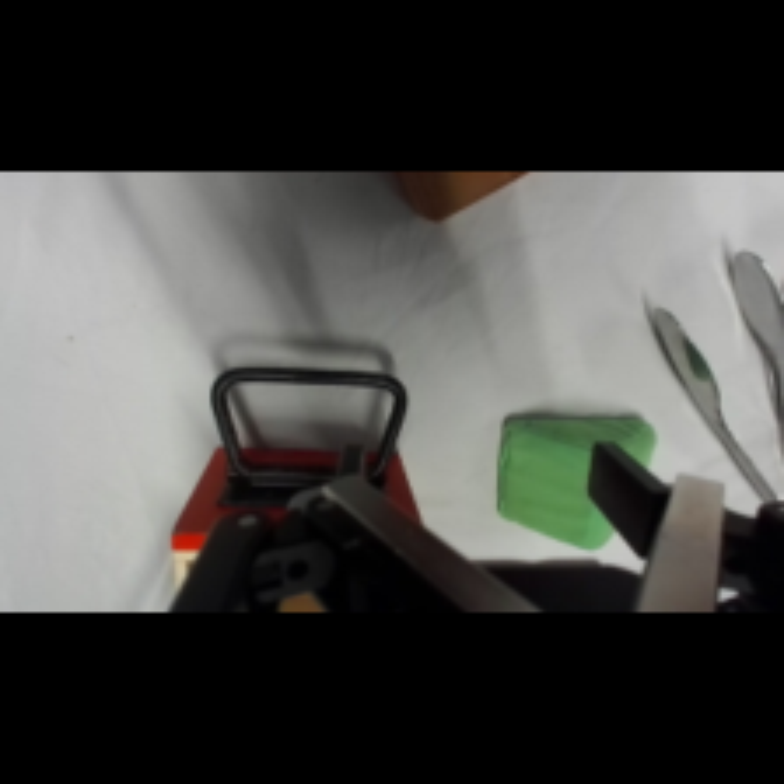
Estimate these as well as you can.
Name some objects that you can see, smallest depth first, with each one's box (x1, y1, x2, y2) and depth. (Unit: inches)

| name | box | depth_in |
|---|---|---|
| silver knife | [732, 252, 784, 452] | 10.4 |
| green block | [497, 416, 658, 550] | 10.7 |
| silver knife | [651, 308, 777, 504] | 11.0 |

